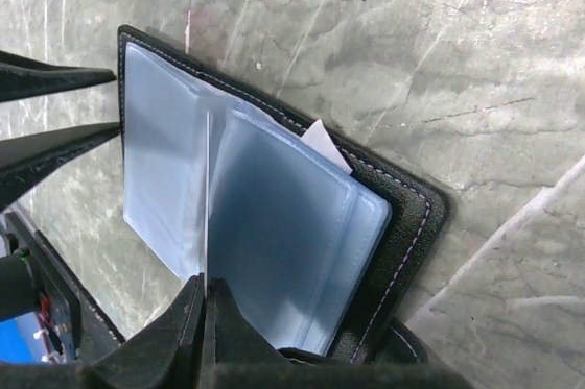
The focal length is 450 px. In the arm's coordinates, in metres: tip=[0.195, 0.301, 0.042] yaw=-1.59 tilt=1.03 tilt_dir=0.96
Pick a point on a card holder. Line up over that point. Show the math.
Card holder: at (418, 204)
Going straight down, the gripper lands at: (259, 269)
Error right in the picture: about 0.052 m
Error up in the picture: about 0.037 m
Picture right, in the arm's axes = (cos(yaw), sin(yaw)) = (cos(-1.59), sin(-1.59)) = (-0.019, -1.000)
Picture up, in the arm's axes = (-sin(yaw), cos(yaw)) = (1.000, -0.019)
Move = error right * picture right + error up * picture up = 0.052 * (-0.019, -1.000) + 0.037 * (1.000, -0.019) = (0.036, -0.053) m
Goal = tip + move = (0.195, 0.301) + (0.036, -0.053) = (0.231, 0.248) m
Length of the move = sqrt(0.036^2 + (-0.053)^2) = 0.064 m
Lined up to begin with (within 0.02 m)? 0.064 >= 0.02, so no
